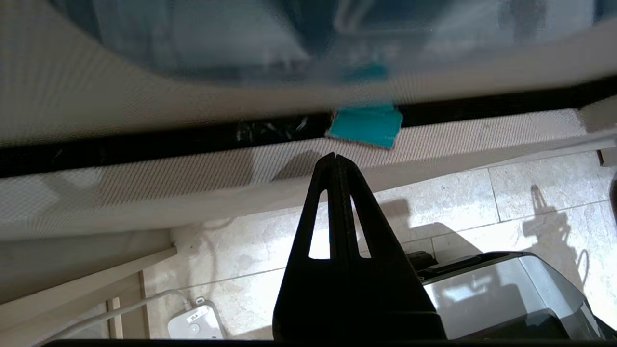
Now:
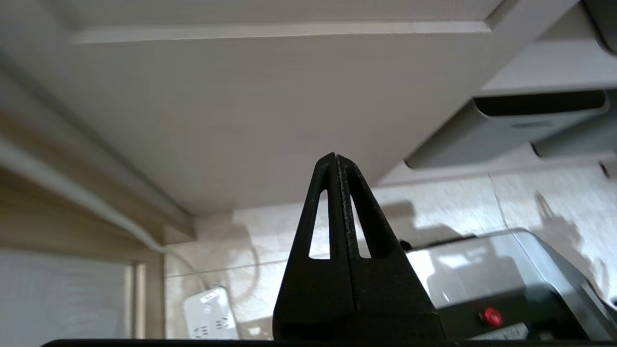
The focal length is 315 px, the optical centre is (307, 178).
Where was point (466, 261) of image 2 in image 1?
[471, 293]
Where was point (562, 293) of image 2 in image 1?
[560, 316]
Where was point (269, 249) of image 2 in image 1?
[257, 259]
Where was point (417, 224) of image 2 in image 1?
[412, 224]
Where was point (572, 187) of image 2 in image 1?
[567, 176]
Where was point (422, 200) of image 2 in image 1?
[418, 197]
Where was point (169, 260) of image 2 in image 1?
[148, 277]
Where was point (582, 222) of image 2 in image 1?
[573, 214]
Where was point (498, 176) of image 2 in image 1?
[495, 168]
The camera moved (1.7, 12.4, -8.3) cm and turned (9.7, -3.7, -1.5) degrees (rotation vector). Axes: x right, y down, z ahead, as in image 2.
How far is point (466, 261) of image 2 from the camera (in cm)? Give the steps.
Same point in image 1: (471, 293)
Lens distortion: small
Corrected for the turn = (471, 293) rotated by (-9.7, 3.7, 1.5) degrees = (509, 369)
Disparity in y = 369 - 261 = 108 px
Pixels from centre = 369 - 178 = 191 px
Depth = (focal length * move down - pixels from centre * move ahead) / disparity = (315 * 12.4 - 191 * (-8.3)) / 108 = (3906 - (-1585.3)) / 108 = 5491.3 / 108 = 50.8 cm
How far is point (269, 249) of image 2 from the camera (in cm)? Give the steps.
Same point in image 1: (257, 259)
Lens distortion: small
Corrected for the turn = (257, 259) rotated by (-9.7, 3.7, 1.5) degrees = (272, 317)
Disparity in y = 317 - 249 = 68 px
Pixels from centre = 317 - 178 = 139 px
Depth = (focal length * move down - pixels from centre * move ahead) / disparity = (315 * 12.4 - 139 * (-8.3)) / 68 = (3906 - (-1153.7)) / 68 = 5059.7 / 68 = 74.4 cm
